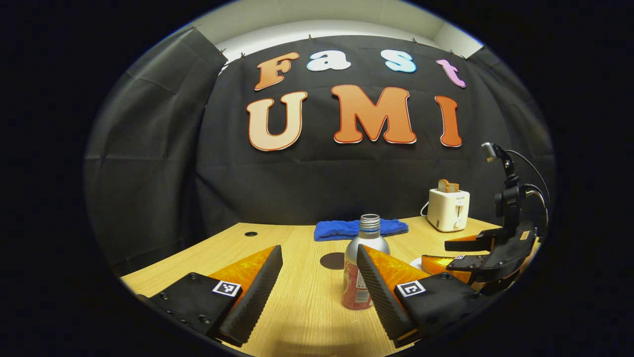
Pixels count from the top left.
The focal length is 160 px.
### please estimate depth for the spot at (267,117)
660 mm

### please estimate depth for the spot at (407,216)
662 mm

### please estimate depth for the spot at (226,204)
709 mm

